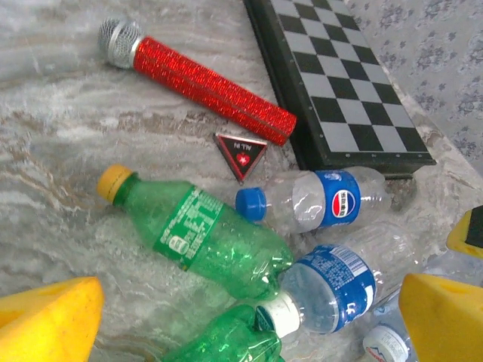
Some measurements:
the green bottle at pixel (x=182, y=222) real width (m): 0.055
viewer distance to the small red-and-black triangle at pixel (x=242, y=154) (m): 0.323
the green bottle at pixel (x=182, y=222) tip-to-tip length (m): 0.153
